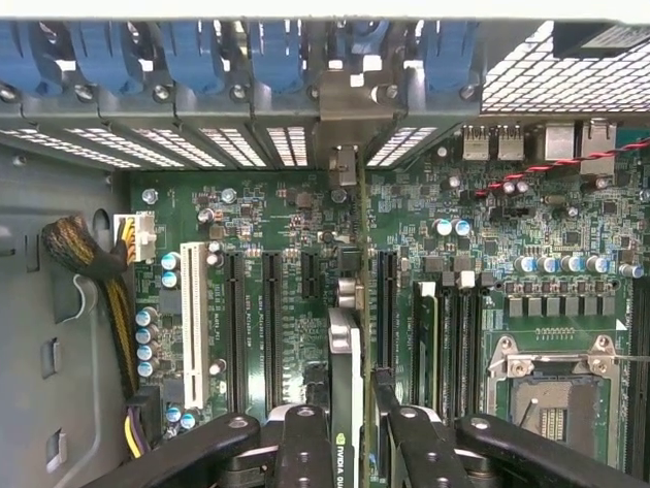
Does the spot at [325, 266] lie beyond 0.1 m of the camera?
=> yes
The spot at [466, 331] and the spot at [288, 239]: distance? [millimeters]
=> They're about 110 mm apart.
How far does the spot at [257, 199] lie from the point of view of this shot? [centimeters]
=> The spot at [257, 199] sits about 21.9 cm away.
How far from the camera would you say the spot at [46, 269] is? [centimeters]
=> Its depth is about 16.0 cm.
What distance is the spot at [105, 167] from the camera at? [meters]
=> Roughly 0.194 m.
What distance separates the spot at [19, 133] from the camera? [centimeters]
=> Roughly 12.6 cm from the viewpoint.
